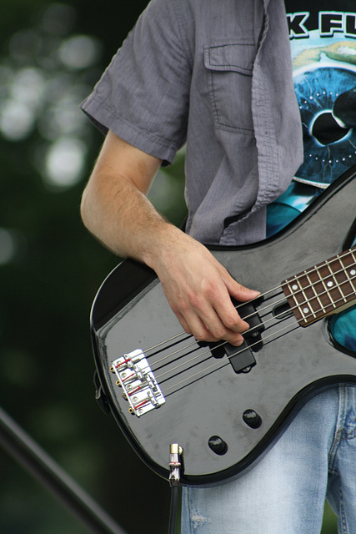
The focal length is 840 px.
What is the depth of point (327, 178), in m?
1.187
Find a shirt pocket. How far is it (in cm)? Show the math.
Pixel: (231, 83)
Edges: (228, 43), (234, 129)
Size in the image = sqrt((234 - 228)^2 + (129 - 43)^2) = 86 px
Real size: about 12.2 cm
Depth = focal length * real size / size in the image = 840 * 12.2 / 86 = 119.2 cm
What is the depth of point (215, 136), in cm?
122.0
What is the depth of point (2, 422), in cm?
114.5
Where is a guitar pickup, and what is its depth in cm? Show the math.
Pixel: (249, 341)
Edges: (238, 373), (253, 304)
Size in the image = sqrt((253 - 238)^2 + (373 - 304)^2) = 71 px
Real size: about 9.3 cm
Depth = focal length * real size / size in the image = 840 * 9.3 / 71 = 110.0 cm
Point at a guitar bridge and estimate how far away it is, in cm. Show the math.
Pixel: (137, 382)
Edges: (125, 354), (150, 410)
Size in the image = sqrt((150 - 125)^2 + (410 - 354)^2) = 61 px
Real size: about 8.3 cm
Depth = focal length * real size / size in the image = 840 * 8.3 / 61 = 114.3 cm
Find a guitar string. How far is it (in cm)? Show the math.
Pixel: (219, 365)
Edges: (164, 394), (298, 325)
Size in the image = sqrt((298 - 164)^2 + (394 - 325)^2) = 151 px
Real size: about 19.9 cm
Depth = focal length * real size / size in the image = 840 * 19.9 / 151 = 110.7 cm
